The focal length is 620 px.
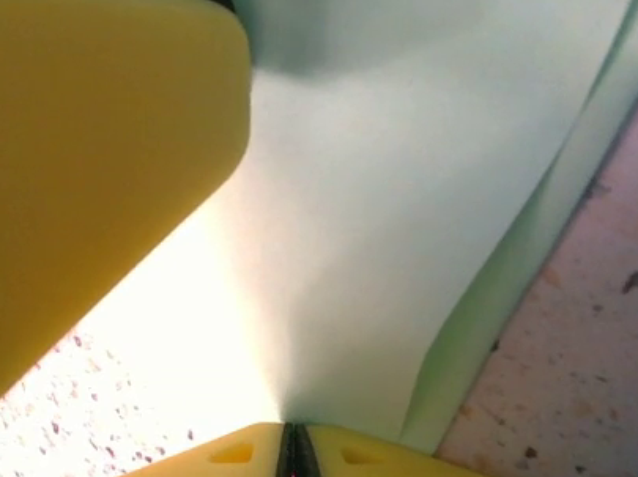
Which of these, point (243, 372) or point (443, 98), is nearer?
point (443, 98)

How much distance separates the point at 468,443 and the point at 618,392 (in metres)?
0.020

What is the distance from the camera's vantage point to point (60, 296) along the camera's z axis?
1.73 inches

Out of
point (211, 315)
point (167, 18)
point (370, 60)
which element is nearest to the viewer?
point (167, 18)

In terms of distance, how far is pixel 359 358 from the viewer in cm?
8.1

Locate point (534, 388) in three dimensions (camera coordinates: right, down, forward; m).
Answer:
(0.023, 0.016, 0.068)

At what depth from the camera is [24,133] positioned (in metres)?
0.037

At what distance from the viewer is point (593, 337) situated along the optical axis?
6.3 centimetres

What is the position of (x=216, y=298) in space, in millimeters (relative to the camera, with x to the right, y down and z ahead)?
(-16, 9, 93)

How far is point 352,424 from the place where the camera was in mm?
87

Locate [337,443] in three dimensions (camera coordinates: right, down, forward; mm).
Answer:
(2, 27, 81)

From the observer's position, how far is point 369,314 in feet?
0.255

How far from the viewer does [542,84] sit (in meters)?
0.057

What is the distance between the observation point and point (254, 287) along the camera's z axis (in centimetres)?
8.8

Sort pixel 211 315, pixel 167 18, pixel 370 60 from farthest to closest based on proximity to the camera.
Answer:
pixel 211 315 → pixel 370 60 → pixel 167 18

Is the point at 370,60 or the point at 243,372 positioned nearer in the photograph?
the point at 370,60

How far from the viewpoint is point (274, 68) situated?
0.239ft

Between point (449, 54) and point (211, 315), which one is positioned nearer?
point (449, 54)

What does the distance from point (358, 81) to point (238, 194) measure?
0.025 metres

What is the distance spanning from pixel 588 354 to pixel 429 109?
0.097 ft

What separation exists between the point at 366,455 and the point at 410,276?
0.080 feet

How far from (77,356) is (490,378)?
0.089 metres
